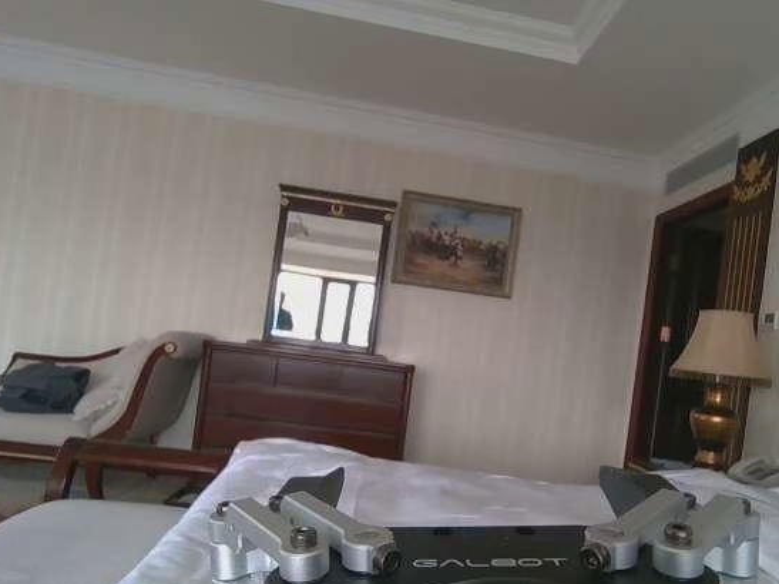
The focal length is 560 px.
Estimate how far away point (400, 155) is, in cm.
365.4
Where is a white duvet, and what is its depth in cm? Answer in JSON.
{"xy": [455, 492], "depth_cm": 137.9}
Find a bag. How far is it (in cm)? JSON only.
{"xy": [40, 386], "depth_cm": 286.6}
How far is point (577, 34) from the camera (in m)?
2.711
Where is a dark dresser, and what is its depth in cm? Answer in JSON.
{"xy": [301, 403], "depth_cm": 310.8}
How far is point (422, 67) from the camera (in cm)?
302.7
